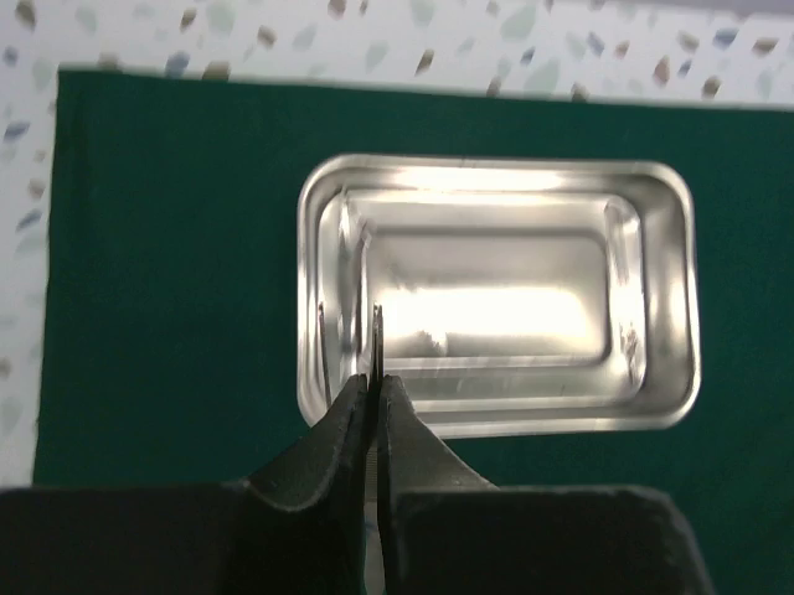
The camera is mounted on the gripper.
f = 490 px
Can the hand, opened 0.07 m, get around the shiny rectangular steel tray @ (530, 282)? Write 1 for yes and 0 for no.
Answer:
0
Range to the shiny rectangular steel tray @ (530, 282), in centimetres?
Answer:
approximately 32.9 cm
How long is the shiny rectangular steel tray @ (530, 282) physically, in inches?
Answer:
approximately 10.2 in
